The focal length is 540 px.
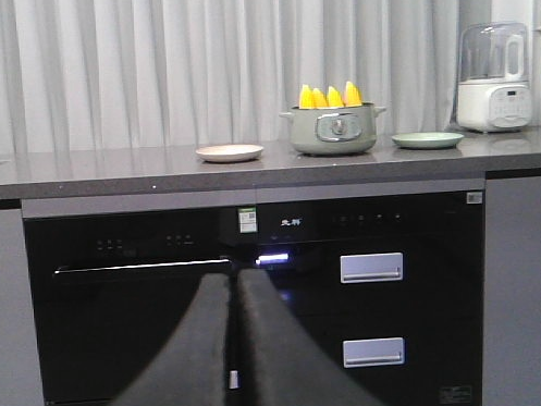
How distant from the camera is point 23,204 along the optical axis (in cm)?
130.2

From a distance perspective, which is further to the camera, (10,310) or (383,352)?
(383,352)

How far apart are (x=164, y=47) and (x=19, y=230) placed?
0.867 meters

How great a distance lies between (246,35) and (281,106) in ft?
0.902

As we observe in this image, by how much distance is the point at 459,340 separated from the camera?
4.999 feet

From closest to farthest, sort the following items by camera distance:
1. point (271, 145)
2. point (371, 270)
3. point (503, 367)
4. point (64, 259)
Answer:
point (64, 259), point (371, 270), point (503, 367), point (271, 145)

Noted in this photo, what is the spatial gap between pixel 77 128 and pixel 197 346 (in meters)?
1.961

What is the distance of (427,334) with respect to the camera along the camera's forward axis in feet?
4.956

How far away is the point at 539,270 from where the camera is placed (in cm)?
149.5

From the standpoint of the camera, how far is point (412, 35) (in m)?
1.947

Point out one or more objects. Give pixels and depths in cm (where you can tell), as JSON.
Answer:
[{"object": "pot", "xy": [333, 130], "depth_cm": 144.6}, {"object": "corn", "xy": [330, 97], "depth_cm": 162.8}, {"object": "desk", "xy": [113, 165]}]

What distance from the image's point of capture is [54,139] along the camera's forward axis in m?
1.917

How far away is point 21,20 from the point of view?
1.782 metres

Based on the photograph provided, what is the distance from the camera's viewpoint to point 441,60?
6.486 feet

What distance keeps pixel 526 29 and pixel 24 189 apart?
63.42 inches

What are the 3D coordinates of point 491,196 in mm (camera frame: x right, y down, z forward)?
(557, -18, 1434)

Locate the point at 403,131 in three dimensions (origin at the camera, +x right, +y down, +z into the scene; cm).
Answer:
(48.6, -26.5, 203.0)

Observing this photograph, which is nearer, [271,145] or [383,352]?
[383,352]
